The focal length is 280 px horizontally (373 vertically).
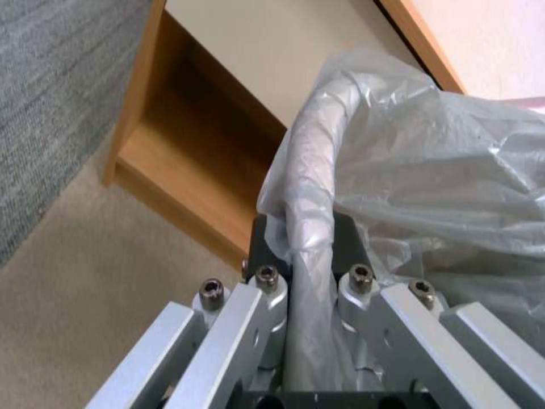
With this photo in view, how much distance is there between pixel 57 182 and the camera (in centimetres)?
42.5

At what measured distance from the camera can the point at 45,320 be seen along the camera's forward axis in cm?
34.9

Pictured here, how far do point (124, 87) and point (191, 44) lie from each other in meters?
0.16

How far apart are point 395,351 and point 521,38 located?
0.75 metres

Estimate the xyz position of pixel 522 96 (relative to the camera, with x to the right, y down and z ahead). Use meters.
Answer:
(0.573, -0.186, 0.632)

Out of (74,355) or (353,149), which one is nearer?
(353,149)

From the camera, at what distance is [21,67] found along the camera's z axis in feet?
1.52

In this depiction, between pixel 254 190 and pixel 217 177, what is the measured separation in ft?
0.29

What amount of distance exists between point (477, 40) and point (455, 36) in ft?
0.16

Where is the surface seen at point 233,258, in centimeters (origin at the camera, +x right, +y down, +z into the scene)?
(-7.7, 8.0, 54.3)

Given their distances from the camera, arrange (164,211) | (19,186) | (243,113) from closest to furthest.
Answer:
(19,186), (164,211), (243,113)

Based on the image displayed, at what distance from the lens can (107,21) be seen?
2.061 feet

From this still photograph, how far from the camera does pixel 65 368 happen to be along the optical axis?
342 mm

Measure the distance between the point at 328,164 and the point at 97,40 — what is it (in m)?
0.68

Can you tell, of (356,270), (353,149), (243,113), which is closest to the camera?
(356,270)

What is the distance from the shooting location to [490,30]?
0.57m

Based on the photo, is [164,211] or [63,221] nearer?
[63,221]

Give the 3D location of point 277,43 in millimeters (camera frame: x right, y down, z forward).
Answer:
(6, -133, 306)

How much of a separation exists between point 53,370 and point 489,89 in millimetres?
892

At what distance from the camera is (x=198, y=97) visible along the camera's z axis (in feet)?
1.97

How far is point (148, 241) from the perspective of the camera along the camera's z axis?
1.559 ft

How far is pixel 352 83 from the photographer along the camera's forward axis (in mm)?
110

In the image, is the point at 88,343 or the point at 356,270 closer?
the point at 356,270
